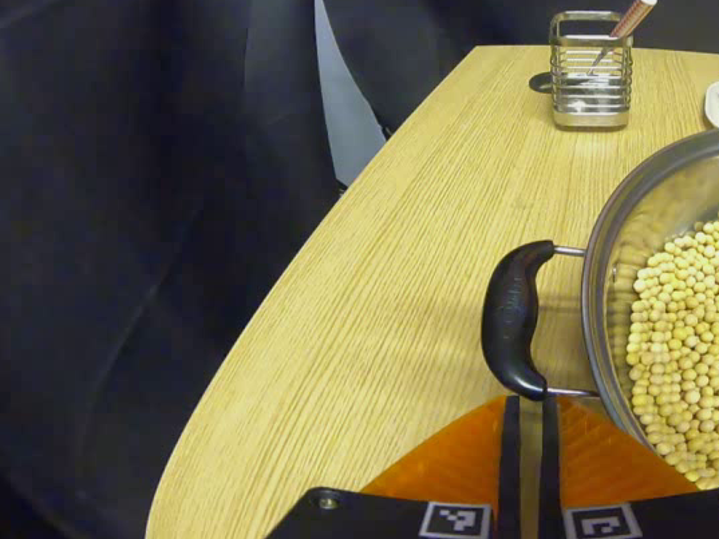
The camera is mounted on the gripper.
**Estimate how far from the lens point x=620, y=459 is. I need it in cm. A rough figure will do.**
9

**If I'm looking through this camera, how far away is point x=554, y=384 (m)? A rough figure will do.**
0.19

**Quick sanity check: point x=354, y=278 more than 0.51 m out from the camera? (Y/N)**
N.

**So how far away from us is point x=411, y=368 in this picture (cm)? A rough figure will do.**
22

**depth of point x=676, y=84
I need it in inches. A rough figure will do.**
12

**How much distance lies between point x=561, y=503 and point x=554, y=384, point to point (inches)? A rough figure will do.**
5

